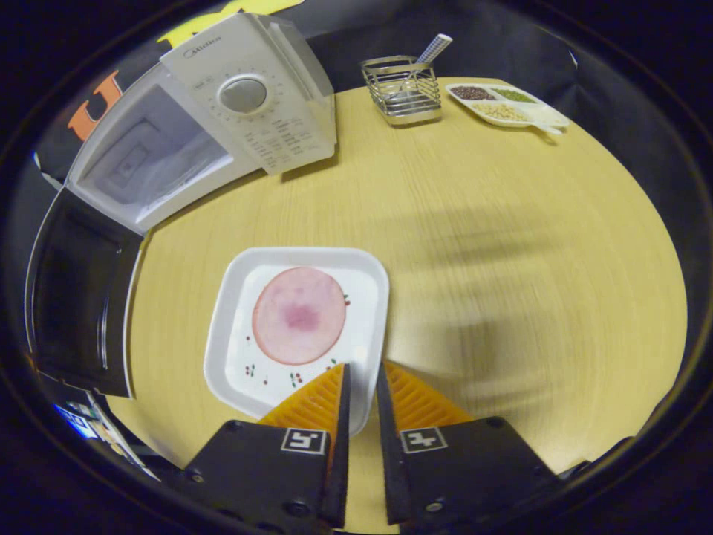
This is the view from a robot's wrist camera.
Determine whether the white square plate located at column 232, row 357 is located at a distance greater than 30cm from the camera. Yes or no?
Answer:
No
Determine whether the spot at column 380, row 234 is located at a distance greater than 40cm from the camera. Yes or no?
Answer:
No
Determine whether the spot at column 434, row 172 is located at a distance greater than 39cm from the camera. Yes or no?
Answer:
No
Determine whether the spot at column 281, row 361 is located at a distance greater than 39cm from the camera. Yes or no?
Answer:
No
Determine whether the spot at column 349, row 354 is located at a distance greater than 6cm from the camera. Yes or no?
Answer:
Yes
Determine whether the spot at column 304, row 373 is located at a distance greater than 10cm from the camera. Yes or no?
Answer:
Yes
